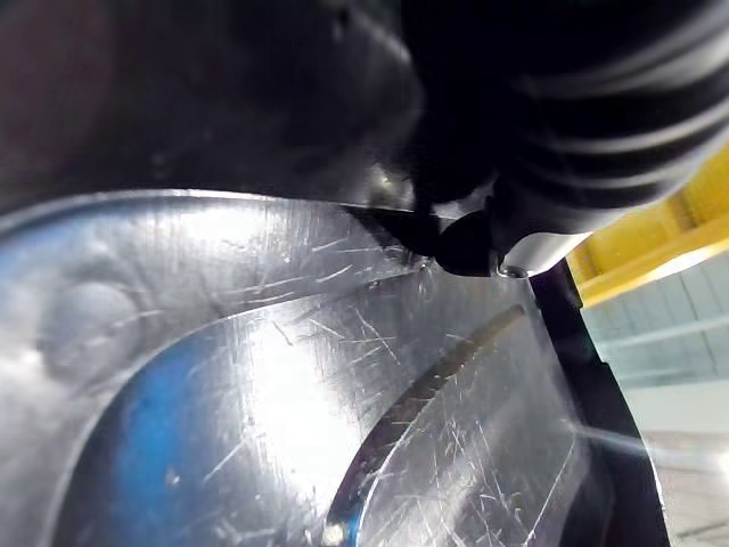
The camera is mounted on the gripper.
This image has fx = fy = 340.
What distance is pixel (27, 192) from the camera at? (Unit: millimetres) No need to be exact. Just the number.
Answer:
68
Where along the depth axis is pixel (229, 115), counting from the camera? (Unit: millimetres) No need to be exact. Just the number.
Answer:
84
Guess how far pixel (100, 131) is from the lens. (Unit: millimetres) No need to be exact. Just the number.
Answer:
73
